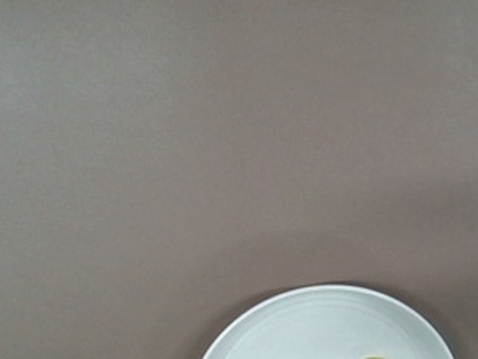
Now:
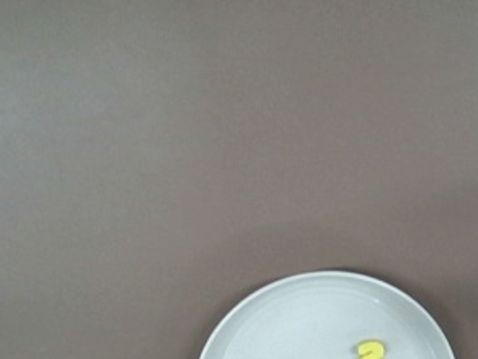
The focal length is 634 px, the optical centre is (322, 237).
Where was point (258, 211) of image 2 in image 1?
[266, 216]
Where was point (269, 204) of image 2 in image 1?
[278, 210]
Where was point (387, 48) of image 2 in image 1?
[411, 54]
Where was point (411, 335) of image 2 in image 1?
[418, 353]
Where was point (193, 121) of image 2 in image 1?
[203, 117]
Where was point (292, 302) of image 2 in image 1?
[296, 314]
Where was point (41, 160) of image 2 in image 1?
[34, 149]
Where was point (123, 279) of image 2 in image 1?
[116, 282]
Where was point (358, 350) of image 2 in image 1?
out of view
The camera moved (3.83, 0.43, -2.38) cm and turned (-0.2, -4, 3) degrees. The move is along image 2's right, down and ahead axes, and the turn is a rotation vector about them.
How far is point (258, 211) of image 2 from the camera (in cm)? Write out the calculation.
In image 1: (266, 216)
Lens distortion: small
With the camera's turn undone = (266, 216) rotated by (0.2, 4, -3) degrees = (309, 216)
Parallax in x = 309 - 258 = 51 px
Pixels from centre = 309 - 322 = -13 px
Depth = (focal length · move right - pixels from centre · move ahead) / parallax = (634 · 3.83 - (-13) · (-2.38)) / 51 = (2428.22 - 30.94) / 51 = 2397.28 / 51 = 47.0 cm
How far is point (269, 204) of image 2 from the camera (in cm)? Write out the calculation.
In image 1: (278, 210)
Lens distortion: small
With the camera's turn undone = (278, 210) rotated by (0.2, 4, -3) degrees = (321, 209)
Parallax in x = 321 - 269 = 52 px
Pixels from centre = 321 - 322 = -1 px
Depth = (focal length · move right - pixels from centre · move ahead) / parallax = (634 · 3.83 - (-1) · (-2.38)) / 52 = (2428.22 - 2.38) / 52 = 2425.84 / 52 = 46.7 cm
